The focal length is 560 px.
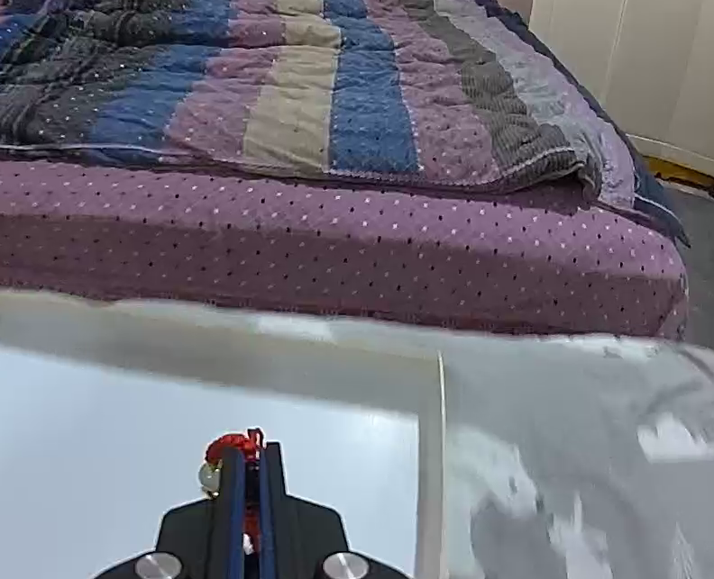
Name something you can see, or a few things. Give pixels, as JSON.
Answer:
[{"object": "corded bracelet", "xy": [233, 447]}]

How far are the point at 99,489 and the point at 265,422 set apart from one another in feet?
0.346

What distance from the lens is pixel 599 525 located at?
0.294 m

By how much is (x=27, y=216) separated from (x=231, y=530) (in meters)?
1.030

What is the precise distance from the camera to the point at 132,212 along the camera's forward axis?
3.033 ft

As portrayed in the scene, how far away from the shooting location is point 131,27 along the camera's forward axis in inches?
54.40

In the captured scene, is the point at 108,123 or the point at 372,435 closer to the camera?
the point at 372,435

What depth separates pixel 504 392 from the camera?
36.3 cm

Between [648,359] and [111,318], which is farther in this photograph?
[648,359]

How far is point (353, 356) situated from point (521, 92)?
118.3cm

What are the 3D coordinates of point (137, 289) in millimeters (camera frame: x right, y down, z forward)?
(-422, -2, 1014)

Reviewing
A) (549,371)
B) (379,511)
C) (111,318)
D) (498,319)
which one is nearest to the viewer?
(379,511)

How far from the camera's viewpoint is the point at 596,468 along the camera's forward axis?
1.063 feet

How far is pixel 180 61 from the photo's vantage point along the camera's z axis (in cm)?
127.2

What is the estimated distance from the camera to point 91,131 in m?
0.990

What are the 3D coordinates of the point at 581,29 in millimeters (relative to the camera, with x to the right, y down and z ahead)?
(961, -1045, 1963)

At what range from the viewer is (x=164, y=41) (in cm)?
137.8

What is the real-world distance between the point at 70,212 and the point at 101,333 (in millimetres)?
709
